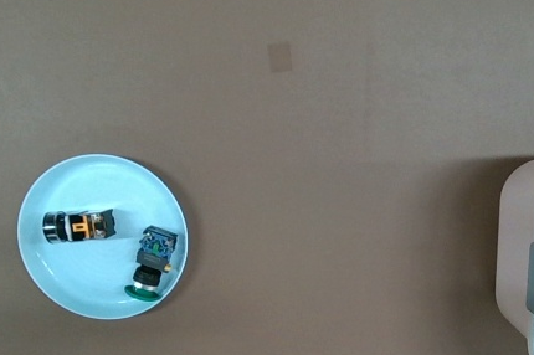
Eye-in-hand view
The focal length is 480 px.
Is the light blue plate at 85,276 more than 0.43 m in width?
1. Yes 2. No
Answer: 2
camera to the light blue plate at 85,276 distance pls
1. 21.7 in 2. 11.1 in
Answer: 1
